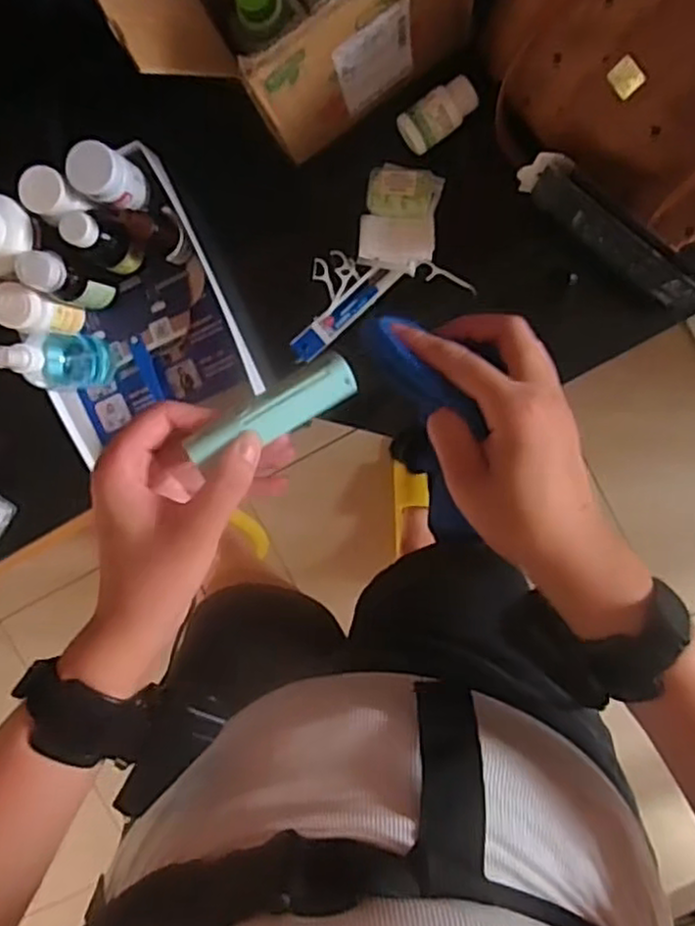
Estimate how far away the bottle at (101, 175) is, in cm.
66.0
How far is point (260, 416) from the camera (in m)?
0.342
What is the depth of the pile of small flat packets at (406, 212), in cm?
69.0
